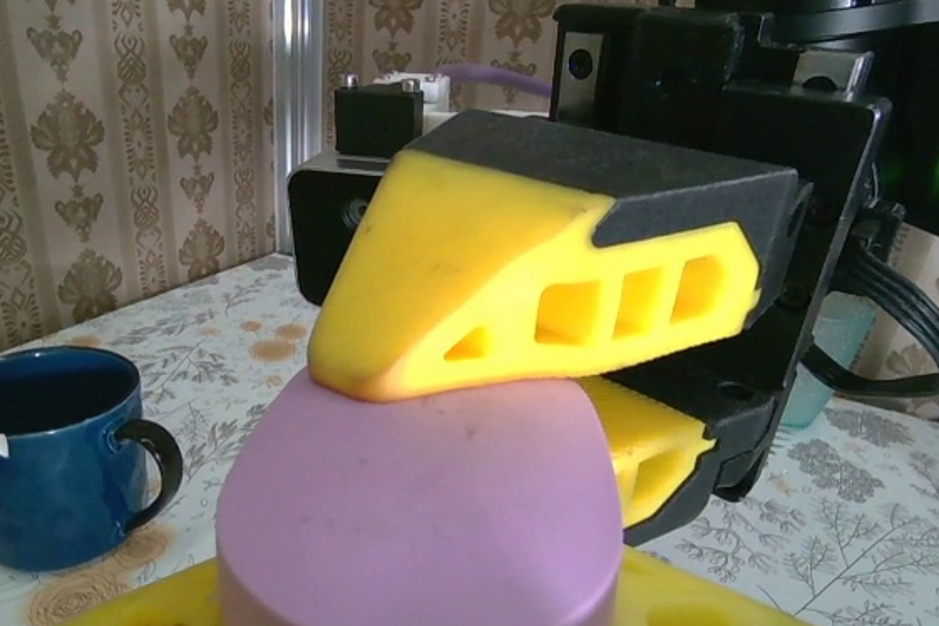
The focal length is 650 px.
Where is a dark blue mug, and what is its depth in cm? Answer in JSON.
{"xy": [44, 432], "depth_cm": 28.2}
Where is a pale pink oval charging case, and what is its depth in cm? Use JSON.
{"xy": [419, 549], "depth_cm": 5.6}
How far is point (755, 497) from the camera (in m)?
0.418
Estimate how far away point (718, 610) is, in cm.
6.8
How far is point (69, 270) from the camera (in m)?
0.582
